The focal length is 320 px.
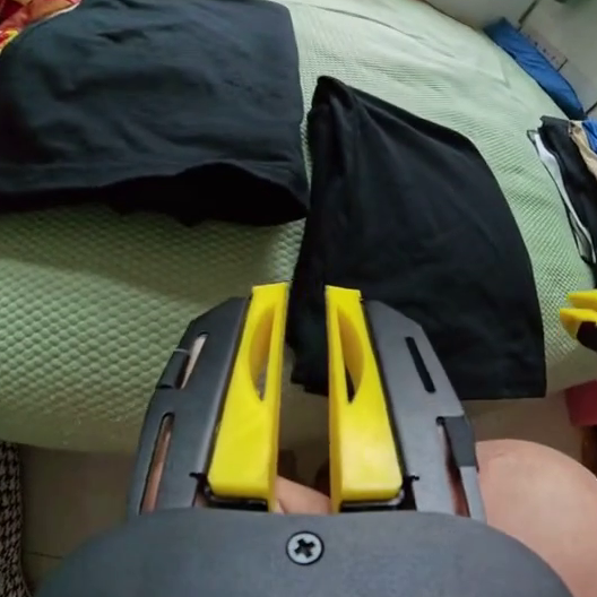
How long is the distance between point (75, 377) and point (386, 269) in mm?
269

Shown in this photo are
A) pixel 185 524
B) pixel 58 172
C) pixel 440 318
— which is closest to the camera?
pixel 185 524

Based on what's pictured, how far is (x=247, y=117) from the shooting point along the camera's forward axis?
253 mm

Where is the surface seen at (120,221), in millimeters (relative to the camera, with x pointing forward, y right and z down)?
(234, -147, -64)

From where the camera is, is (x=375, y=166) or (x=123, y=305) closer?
(x=123, y=305)

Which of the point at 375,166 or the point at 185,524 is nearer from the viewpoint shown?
the point at 185,524

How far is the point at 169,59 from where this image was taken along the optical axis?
0.835ft

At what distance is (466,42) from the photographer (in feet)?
3.044

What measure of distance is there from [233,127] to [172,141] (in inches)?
2.06

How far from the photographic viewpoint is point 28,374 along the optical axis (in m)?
0.185

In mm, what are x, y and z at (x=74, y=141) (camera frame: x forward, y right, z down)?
(197, -178, -124)

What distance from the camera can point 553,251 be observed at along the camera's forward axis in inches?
15.87

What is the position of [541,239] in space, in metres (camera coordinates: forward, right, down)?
(0.407, 0.382, -0.097)

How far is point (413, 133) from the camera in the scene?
367 mm

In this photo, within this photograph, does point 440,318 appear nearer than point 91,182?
No

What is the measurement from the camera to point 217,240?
26.0cm

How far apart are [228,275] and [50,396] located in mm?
174

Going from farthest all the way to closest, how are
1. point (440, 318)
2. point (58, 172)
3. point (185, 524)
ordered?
point (440, 318) > point (58, 172) > point (185, 524)

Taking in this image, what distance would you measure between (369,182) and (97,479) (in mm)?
773

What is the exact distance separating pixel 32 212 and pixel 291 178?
0.223 metres

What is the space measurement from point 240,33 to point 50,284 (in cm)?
36.7

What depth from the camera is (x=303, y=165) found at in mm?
238

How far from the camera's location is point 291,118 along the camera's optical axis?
0.854 ft
